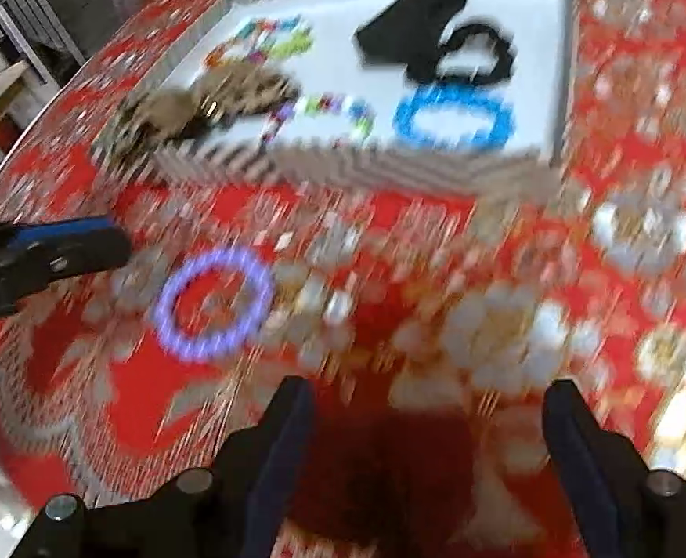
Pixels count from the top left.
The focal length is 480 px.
What distance is pixel (414, 472) from the camera at?
about 16.7 centimetres
What distance is pixel (143, 422) from the camera at?
about 22.1 centimetres
What distance is pixel (376, 365) from the camera at?
about 19.6 centimetres
What distance is pixel (259, 521) from the camera at?
about 7.9 centimetres
What distance is pixel (290, 326) from the camera at?
about 22.1 centimetres
What distance is pixel (639, 434) from the camera at?
about 14.2 centimetres
